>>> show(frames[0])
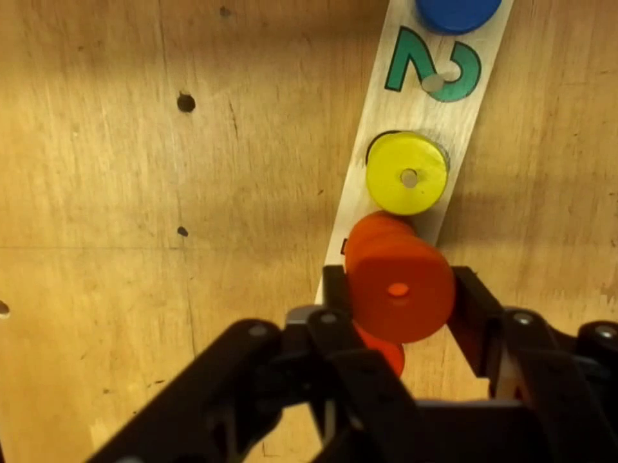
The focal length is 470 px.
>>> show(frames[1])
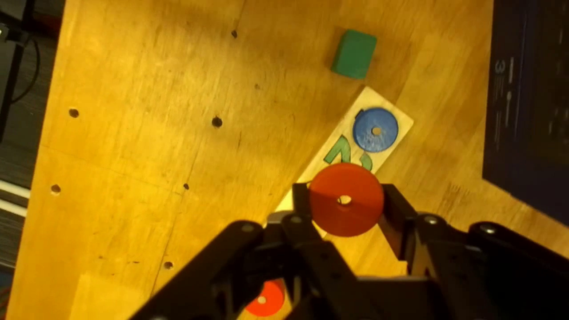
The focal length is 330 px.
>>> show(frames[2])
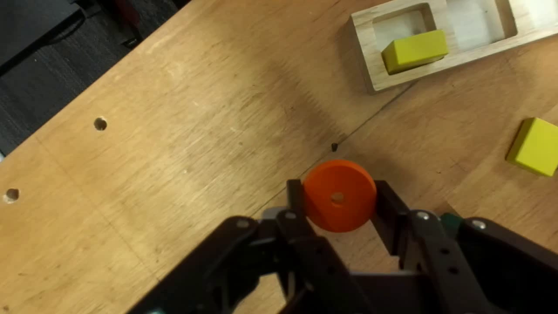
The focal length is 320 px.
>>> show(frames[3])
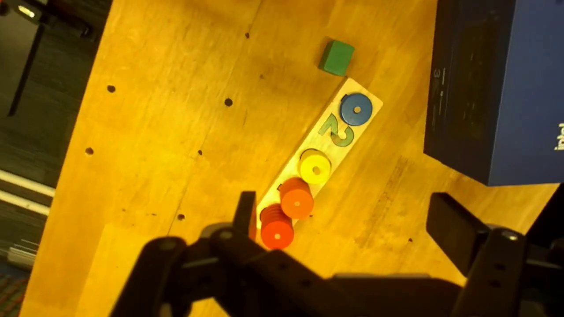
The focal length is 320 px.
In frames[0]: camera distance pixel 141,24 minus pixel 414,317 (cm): 7.6
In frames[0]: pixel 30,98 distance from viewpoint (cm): 25.2
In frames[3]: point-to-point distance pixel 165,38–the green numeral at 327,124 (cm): 20.4
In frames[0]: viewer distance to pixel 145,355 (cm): 29.3
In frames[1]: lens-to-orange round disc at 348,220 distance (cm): 16.3
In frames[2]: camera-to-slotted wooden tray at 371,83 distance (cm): 21.1
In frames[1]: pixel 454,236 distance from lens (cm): 11.9
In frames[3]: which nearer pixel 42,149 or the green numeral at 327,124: green numeral at 327,124
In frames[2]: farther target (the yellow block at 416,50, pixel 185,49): pixel 185,49
